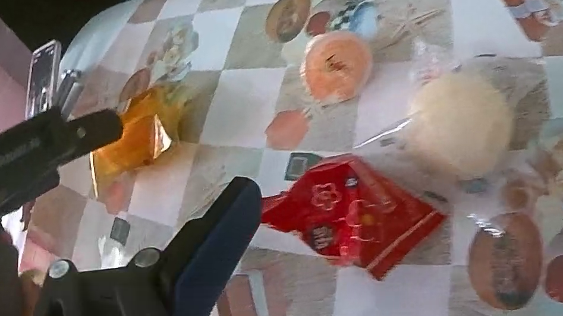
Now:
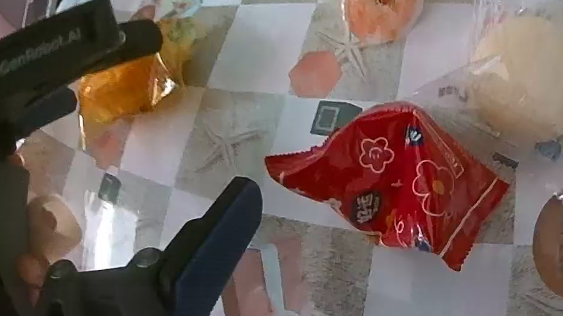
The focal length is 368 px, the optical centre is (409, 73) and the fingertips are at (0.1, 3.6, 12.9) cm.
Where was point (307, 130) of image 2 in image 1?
[281, 177]
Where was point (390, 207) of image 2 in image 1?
[341, 236]
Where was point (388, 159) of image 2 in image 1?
[335, 199]
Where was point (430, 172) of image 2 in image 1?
[363, 208]
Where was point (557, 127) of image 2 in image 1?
[476, 168]
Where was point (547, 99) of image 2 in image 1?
[464, 146]
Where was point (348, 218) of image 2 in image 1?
[310, 246]
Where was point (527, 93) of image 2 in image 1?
[447, 142]
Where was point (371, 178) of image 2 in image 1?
[323, 214]
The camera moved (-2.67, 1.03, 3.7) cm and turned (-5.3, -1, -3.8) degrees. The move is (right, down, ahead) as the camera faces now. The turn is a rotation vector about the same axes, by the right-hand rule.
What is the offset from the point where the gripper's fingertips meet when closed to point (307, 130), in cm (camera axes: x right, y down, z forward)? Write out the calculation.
Match in image 1: (281, 177)
Lens distortion: too large to triangulate
Depth ≈ 18.4 cm
Right of the camera ≈ -5.3 cm
Down from the camera ≈ 3.0 cm
Offset = (right, down, depth) - fingertips = (-5.3, 3.0, 18.4) - (0.1, 3.6, 12.9) = (-5.4, -0.6, 5.5) cm
Between the fingers? no
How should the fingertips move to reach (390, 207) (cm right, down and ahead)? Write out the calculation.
Match in image 1: (341, 236)
Lens distortion: too large to triangulate
Depth ≈ 12.6 cm
Right of the camera ≈ -0.7 cm
Down from the camera ≈ 4.8 cm
Offset = (right, down, depth) - fingertips = (-0.7, 4.8, 12.6) - (0.1, 3.6, 12.9) = (-0.8, 1.2, -0.3) cm
Between the fingers? maybe
